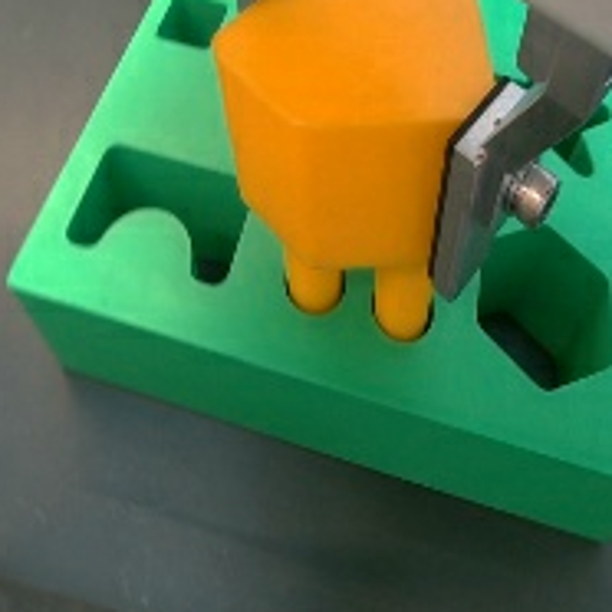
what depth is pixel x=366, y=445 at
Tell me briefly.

Somewhere near 7.6in.

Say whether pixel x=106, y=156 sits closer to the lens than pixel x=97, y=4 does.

Yes.

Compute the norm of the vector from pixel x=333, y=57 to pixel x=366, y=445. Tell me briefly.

Estimated: 4.4in.

